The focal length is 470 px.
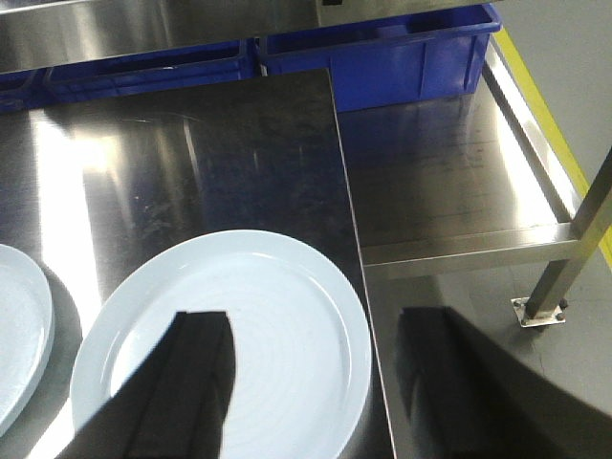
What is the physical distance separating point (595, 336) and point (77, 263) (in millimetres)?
1089

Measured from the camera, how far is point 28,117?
502 mm

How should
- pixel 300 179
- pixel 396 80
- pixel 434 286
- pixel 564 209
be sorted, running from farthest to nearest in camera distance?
1. pixel 434 286
2. pixel 396 80
3. pixel 564 209
4. pixel 300 179

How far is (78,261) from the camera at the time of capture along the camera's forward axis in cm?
37.5

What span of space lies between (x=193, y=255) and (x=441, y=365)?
0.277 meters

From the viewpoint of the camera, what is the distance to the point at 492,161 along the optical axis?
3.145 feet

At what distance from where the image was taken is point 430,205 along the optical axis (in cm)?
90.4

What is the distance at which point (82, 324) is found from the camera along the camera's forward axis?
339 mm

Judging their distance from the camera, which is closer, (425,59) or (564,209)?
(564,209)

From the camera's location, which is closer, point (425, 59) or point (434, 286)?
point (425, 59)

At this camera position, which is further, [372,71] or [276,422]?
[372,71]

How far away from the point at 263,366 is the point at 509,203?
2.355ft

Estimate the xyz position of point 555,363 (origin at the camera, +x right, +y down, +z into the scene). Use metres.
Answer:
(0.533, 0.323, 1.031)

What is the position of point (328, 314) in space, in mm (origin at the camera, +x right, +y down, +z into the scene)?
(15, 66, 314)

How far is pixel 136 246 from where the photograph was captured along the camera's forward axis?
37.9 cm

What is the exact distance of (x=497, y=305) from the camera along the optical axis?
3.721 ft

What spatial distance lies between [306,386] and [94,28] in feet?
1.228

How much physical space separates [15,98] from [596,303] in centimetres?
129.0

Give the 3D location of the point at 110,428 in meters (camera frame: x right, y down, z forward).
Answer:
(-0.031, 0.034, 0.076)

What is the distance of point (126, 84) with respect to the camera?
3.065ft

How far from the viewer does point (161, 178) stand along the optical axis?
42.4 cm

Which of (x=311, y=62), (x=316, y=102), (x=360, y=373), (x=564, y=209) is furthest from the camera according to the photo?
(x=311, y=62)

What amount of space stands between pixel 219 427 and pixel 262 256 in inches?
9.78
